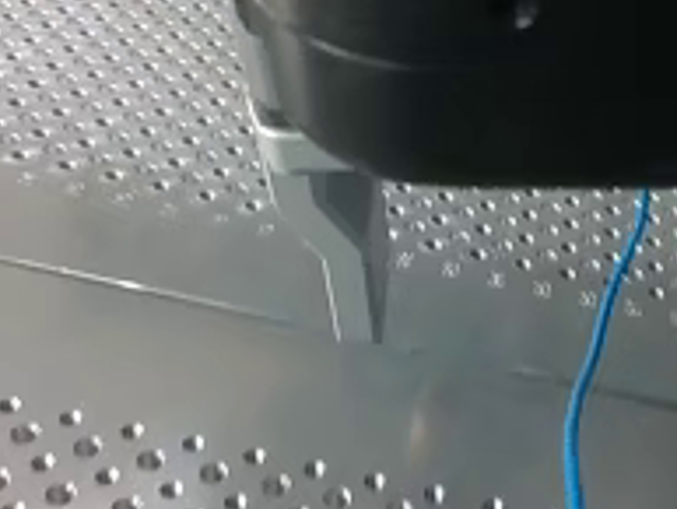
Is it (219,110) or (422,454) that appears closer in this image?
(422,454)

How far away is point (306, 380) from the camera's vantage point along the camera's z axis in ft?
1.264

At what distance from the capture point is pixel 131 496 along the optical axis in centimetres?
33.8

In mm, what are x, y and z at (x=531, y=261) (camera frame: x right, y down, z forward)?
(84, 3, 460)

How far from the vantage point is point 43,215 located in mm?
449

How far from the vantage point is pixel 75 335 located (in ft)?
1.290

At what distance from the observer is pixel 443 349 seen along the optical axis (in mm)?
407

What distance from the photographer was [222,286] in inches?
16.72

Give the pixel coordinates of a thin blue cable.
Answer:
(577, 479)

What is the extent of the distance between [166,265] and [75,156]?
0.087m

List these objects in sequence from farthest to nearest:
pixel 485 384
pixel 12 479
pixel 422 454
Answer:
pixel 485 384
pixel 422 454
pixel 12 479

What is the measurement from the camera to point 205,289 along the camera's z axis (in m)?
0.421

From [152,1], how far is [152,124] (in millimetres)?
134

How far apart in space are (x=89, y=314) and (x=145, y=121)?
14.2 centimetres

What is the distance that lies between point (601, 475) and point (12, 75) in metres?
0.342

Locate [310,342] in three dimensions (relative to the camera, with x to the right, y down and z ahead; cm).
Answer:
(-1.0, 3.3, 40.3)

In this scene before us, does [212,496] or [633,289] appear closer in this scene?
[212,496]

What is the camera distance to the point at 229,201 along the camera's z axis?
47.2cm
